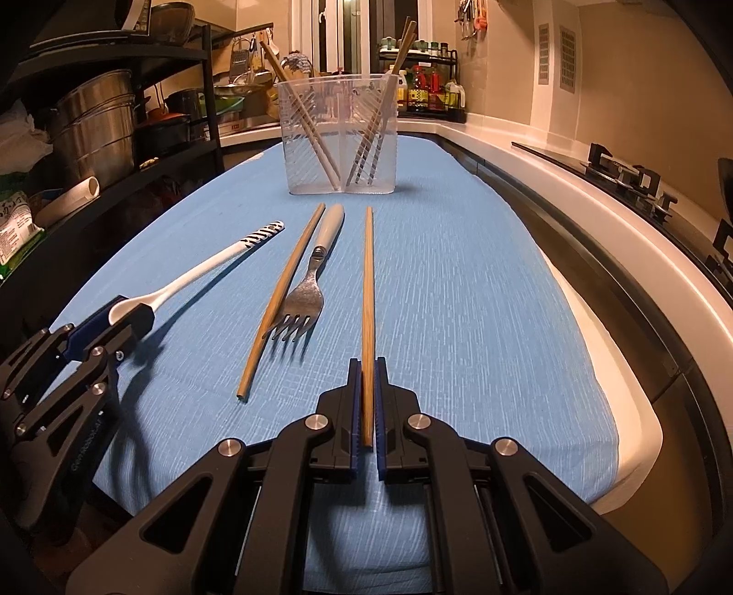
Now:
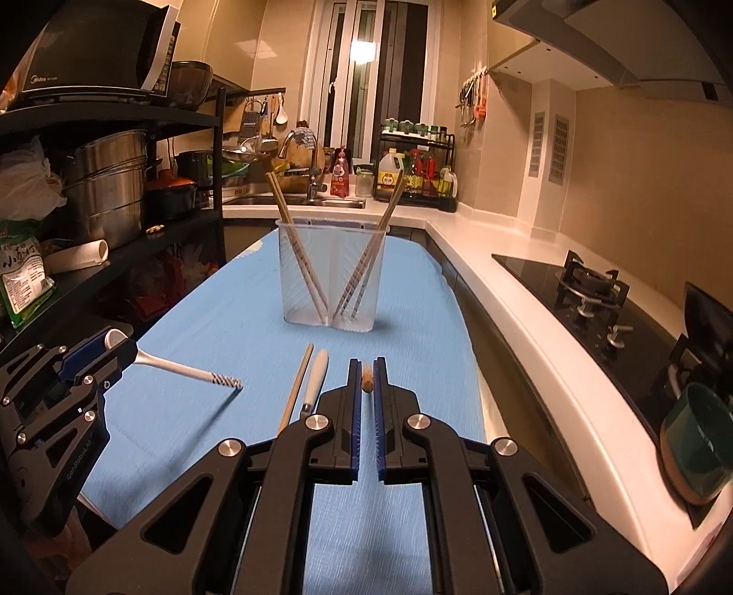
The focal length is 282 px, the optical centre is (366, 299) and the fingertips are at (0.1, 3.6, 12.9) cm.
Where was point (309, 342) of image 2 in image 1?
[321, 203]
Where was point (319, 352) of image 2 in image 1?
[332, 208]
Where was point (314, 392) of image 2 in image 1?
[328, 238]
